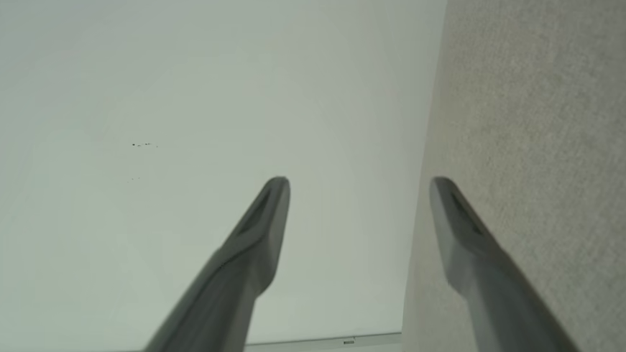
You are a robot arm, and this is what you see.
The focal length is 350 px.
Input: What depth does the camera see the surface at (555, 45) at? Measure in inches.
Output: 6.4 inches from the camera.
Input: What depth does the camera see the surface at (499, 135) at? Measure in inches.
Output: 8.8 inches from the camera.
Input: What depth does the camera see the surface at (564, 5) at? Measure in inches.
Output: 6.1 inches from the camera.
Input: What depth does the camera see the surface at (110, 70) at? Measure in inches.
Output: 25.5 inches from the camera.
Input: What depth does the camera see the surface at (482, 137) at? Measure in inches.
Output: 9.8 inches from the camera.
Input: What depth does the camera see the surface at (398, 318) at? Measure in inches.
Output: 42.5 inches from the camera.
